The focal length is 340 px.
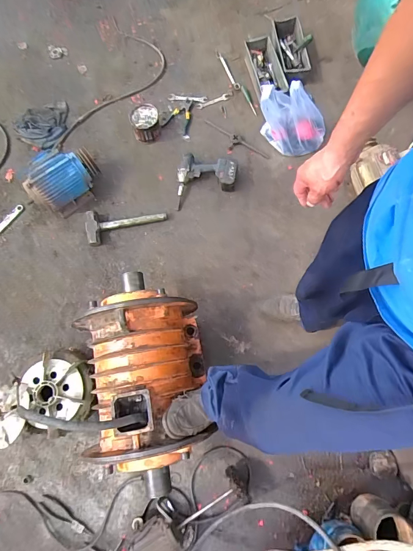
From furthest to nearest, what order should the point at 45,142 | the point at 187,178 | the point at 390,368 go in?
the point at 45,142 → the point at 187,178 → the point at 390,368

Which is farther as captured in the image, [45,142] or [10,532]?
[45,142]

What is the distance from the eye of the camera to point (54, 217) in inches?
58.93

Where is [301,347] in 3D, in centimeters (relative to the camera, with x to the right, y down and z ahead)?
(34.9, 26.4, 125.9)

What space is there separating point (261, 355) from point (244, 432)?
67.5cm

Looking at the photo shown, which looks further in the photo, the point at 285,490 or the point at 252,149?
the point at 252,149

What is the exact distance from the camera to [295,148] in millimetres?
1567

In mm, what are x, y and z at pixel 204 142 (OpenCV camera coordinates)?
(-7, -624, 1611)

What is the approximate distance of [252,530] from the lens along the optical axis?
3.663ft

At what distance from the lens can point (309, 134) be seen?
1.51 meters

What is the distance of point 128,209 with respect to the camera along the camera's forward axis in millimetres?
1533

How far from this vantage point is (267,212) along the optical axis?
4.738 ft

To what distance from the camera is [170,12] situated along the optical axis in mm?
2011

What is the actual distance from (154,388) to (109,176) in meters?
1.01

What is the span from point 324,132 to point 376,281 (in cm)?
126.2

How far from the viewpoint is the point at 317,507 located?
111.4 centimetres

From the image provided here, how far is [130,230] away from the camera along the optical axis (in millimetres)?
1476

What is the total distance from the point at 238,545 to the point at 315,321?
775 millimetres

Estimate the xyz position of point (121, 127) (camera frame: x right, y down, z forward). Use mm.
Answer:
(-420, -730, 1691)

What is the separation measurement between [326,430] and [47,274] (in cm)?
128.5

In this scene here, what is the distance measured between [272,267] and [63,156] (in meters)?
0.97

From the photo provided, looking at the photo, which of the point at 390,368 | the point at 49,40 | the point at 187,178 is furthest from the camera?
the point at 49,40

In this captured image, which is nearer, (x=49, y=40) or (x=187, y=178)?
(x=187, y=178)
